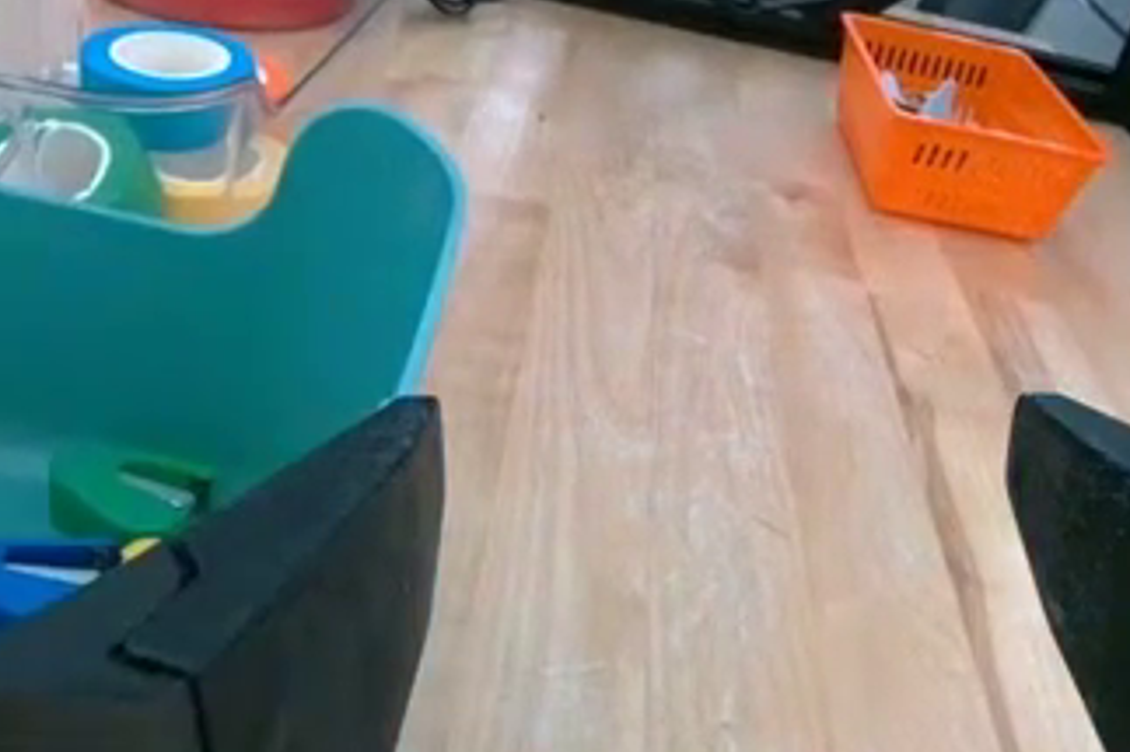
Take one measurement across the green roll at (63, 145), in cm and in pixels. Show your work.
True span ~ 2.3 cm
Opposite edges: (54, 199), (69, 113)
Span in the image = sqrt((69 - 54)**2 + (199 - 113)**2) = 87 px
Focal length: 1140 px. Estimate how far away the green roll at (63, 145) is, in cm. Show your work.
Depth = focal length * true span / span in the image = 1140 * 2.3 / 87 = 30.1 cm
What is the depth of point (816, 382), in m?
0.413
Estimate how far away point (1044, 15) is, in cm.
123.1
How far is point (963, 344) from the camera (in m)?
0.458
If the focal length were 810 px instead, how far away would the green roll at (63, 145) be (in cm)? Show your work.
Depth = focal length * true span / span in the image = 810 * 2.3 / 87 = 21.4 cm
